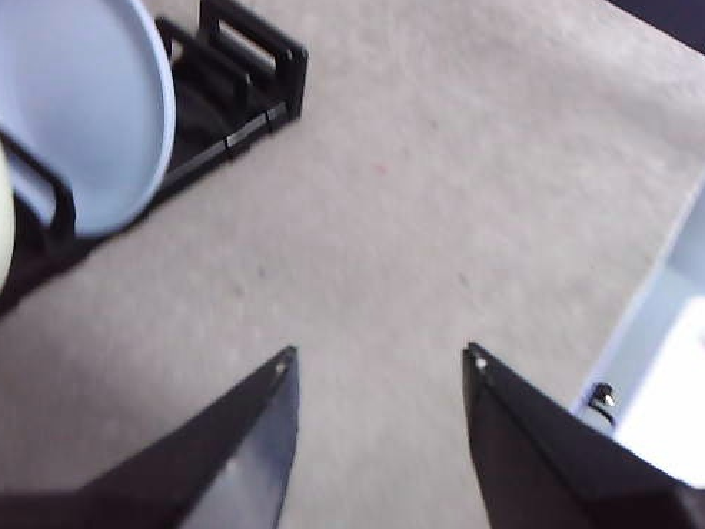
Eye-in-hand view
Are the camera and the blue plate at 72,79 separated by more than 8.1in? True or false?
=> True
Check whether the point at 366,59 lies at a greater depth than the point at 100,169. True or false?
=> True
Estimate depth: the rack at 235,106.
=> Maybe 22.1in.
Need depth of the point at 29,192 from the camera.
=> Depth: 19.1in.
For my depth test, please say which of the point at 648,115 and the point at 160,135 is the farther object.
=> I think the point at 648,115.
